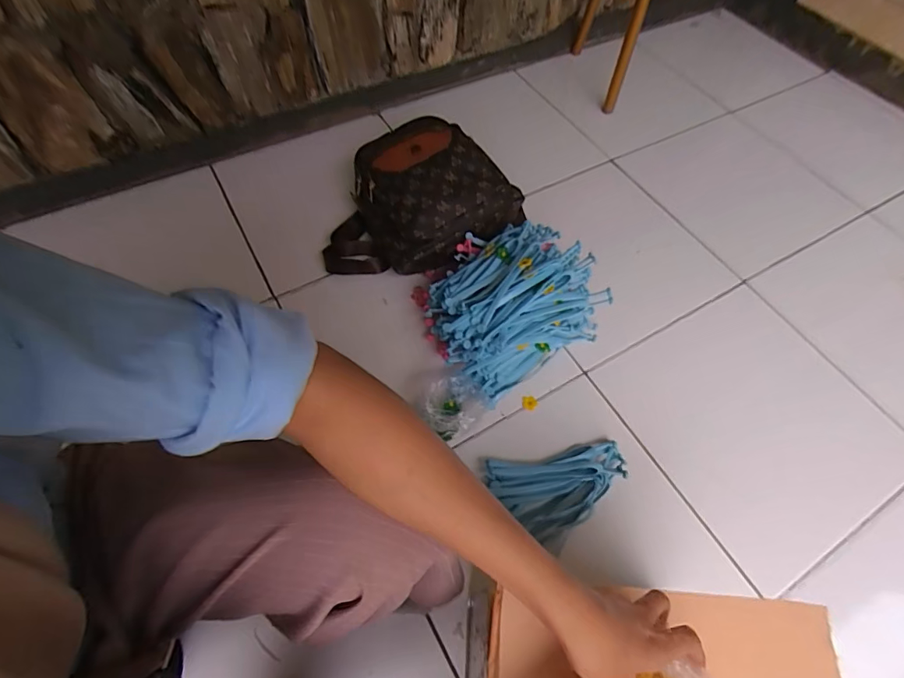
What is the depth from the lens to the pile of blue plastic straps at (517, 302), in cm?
73.4
